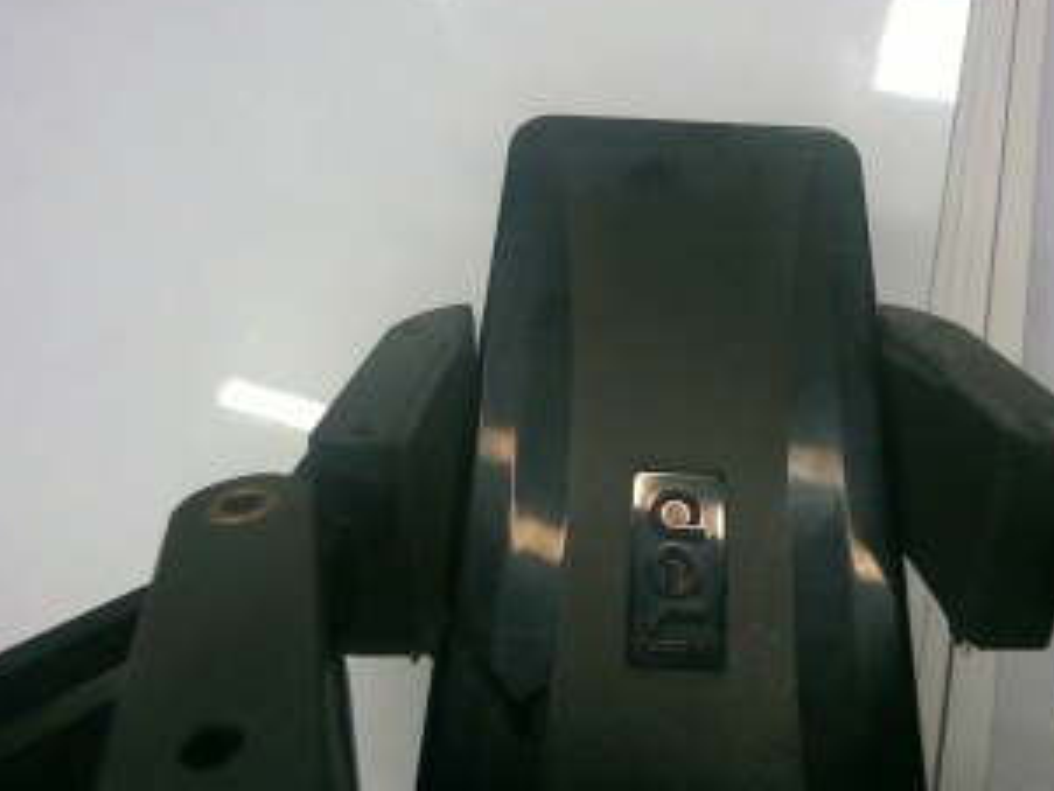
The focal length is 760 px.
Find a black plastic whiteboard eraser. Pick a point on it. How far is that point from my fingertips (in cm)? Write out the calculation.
Where the fingertips would meet: pixel (675, 415), depth ≈ 11.2 cm
Black plastic whiteboard eraser: pixel (670, 477), depth ≈ 8.1 cm
Ahead = object depth − fingertip depth = 8.1 − 11.2 = -3.1 cm
Right of the fingertips ≈ -0.3 cm
Down from the fingertips ≈ 0.5 cm
Straight-line distance = √(ahead² + right² + down²) = √((-3.1)² + (-0.3)² + 0.5²) = 3.2 cm
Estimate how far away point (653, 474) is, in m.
0.081
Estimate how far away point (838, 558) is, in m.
0.077
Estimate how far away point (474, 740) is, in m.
0.070
